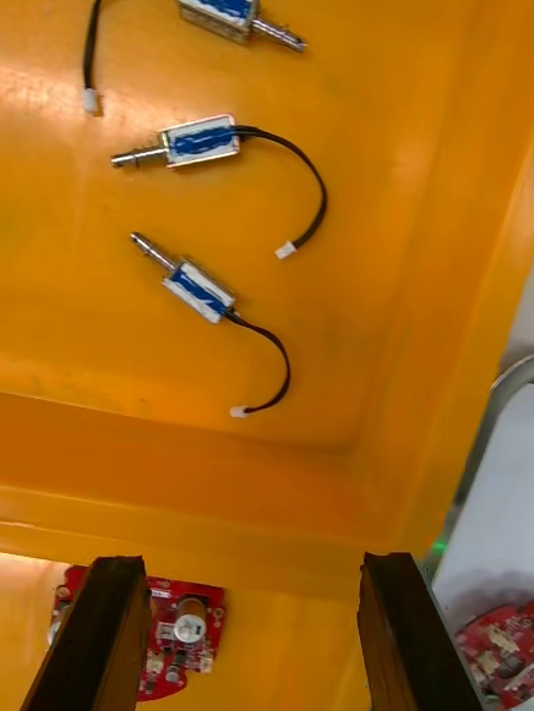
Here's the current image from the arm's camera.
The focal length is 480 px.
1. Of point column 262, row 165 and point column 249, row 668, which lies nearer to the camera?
Point column 262, row 165 is in front.
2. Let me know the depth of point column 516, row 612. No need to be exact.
Maybe 11 in.
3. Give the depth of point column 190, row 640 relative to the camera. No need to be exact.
It's about 10 in away.
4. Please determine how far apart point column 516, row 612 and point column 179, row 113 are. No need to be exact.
approx 12 in
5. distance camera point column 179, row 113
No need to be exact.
Depth: 8 in.
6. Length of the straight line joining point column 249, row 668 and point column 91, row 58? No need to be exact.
They're about 13 in apart.
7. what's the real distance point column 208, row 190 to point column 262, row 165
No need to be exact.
roughly 1 in
